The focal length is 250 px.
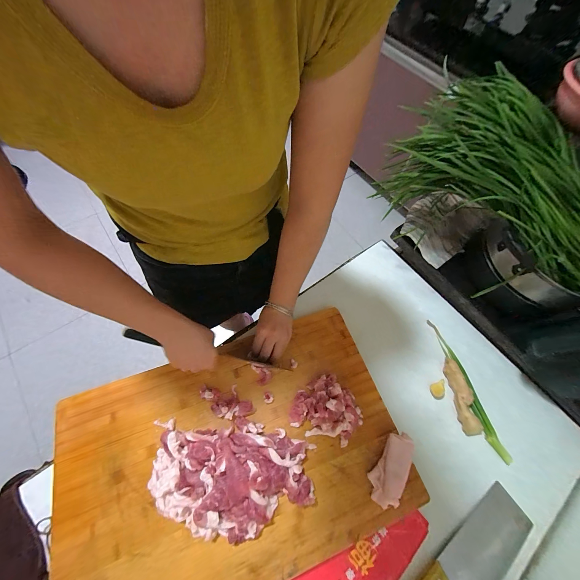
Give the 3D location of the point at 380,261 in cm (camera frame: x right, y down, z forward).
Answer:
(24.1, -7.5, 65.8)

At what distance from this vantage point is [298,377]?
1.622ft

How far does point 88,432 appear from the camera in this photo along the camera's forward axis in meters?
0.434

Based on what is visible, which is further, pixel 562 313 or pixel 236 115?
pixel 562 313

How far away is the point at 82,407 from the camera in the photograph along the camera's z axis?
0.452 meters

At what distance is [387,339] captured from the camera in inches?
22.63

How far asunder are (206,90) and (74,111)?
9.3 centimetres

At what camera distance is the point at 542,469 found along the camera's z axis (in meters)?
0.465

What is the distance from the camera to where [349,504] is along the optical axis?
0.404 metres

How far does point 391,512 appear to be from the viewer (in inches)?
15.77

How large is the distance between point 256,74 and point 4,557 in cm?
74.3

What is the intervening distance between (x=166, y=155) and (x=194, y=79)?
2.42 inches

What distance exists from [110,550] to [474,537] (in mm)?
572

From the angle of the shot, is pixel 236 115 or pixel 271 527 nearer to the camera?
pixel 236 115

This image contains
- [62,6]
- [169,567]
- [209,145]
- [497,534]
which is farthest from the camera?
[497,534]

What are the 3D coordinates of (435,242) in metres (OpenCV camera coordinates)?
(0.338, -0.110, 0.577)

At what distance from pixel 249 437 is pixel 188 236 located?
1.139ft

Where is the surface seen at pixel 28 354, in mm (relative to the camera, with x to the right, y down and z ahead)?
(-1171, 291, 1111)

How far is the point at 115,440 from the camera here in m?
0.432

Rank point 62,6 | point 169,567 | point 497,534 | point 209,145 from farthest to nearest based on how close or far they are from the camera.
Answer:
point 497,534 > point 169,567 > point 209,145 > point 62,6

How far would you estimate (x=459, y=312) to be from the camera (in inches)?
23.48

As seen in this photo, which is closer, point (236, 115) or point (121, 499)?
point (236, 115)

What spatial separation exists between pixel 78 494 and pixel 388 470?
1.655ft
